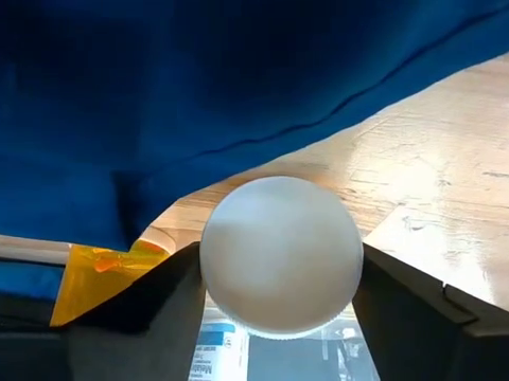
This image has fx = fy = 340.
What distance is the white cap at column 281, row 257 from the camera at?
3.6 in
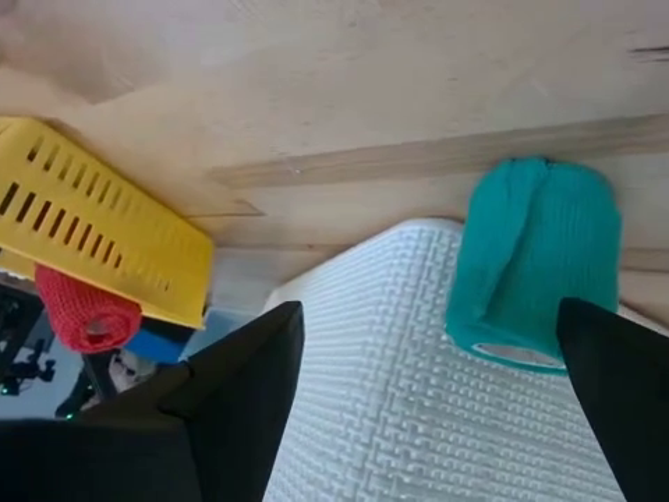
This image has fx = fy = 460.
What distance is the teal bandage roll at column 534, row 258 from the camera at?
4.8 in
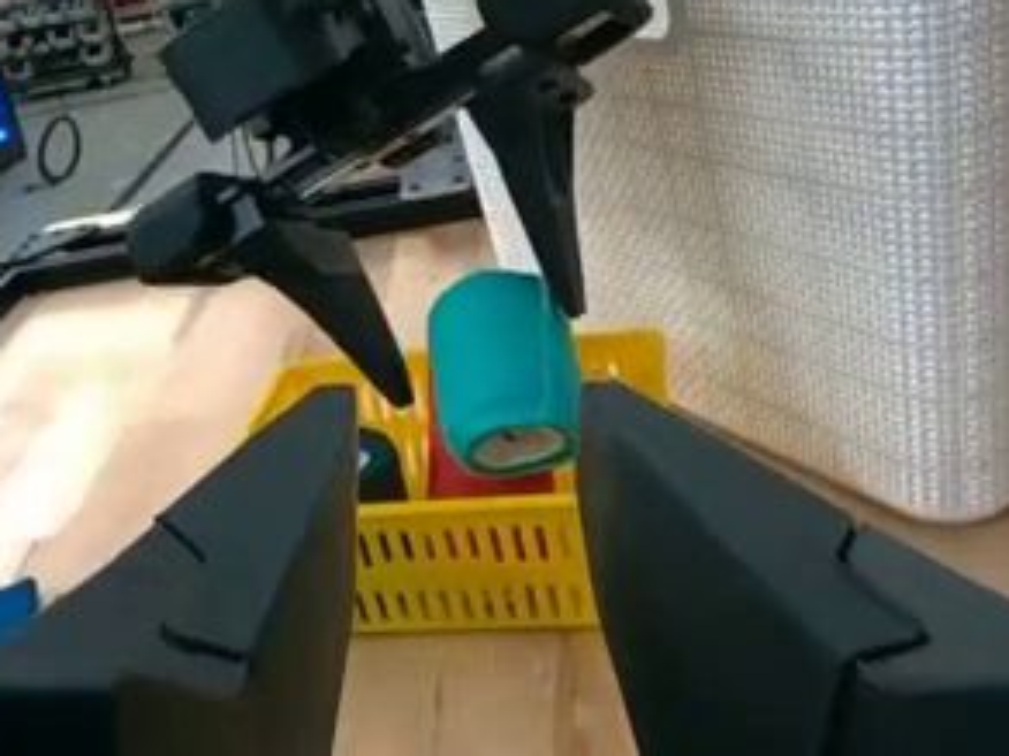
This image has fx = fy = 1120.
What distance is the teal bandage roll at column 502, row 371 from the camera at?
13.7 in
